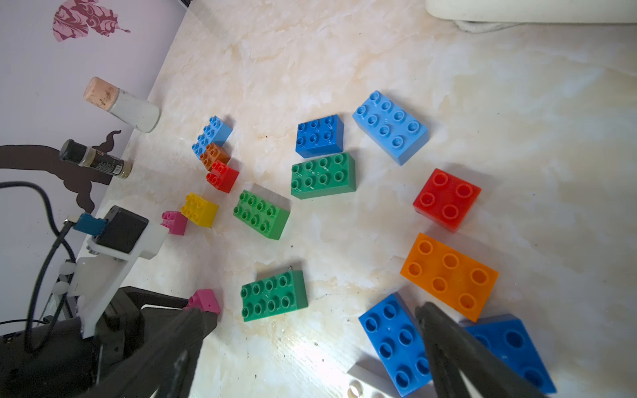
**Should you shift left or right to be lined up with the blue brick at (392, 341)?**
Right

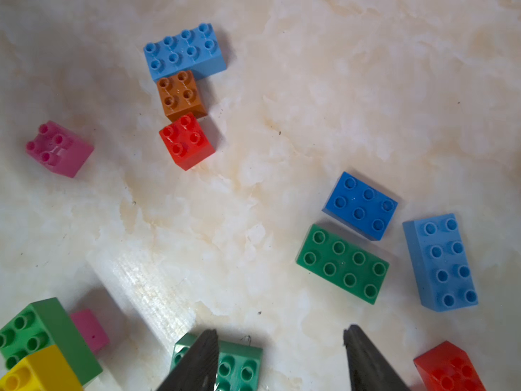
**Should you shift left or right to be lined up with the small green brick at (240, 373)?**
Left

